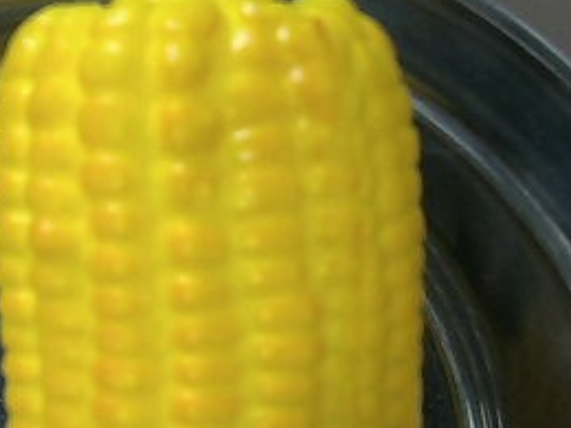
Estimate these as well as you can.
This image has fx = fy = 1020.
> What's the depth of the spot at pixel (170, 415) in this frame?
11.7 centimetres.
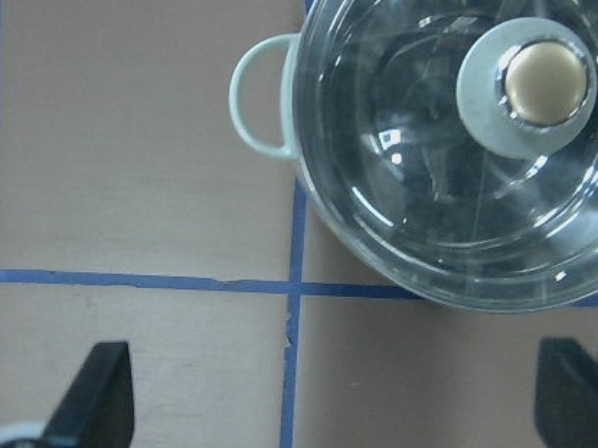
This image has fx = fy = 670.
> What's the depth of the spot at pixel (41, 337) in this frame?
51.4 centimetres.
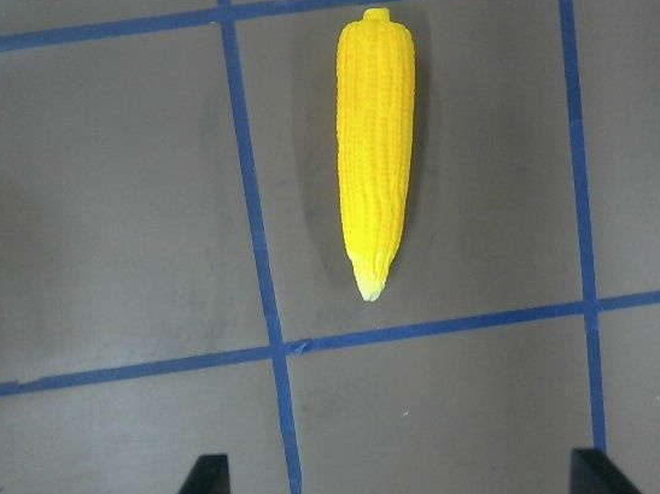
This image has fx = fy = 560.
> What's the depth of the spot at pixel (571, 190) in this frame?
40.7 centimetres.
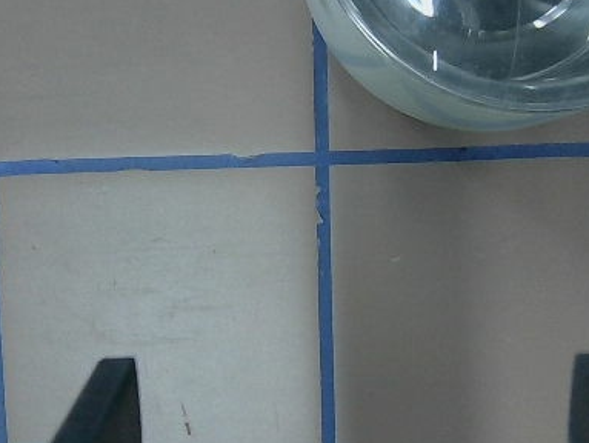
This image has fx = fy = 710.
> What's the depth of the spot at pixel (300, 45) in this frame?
50.1 centimetres.
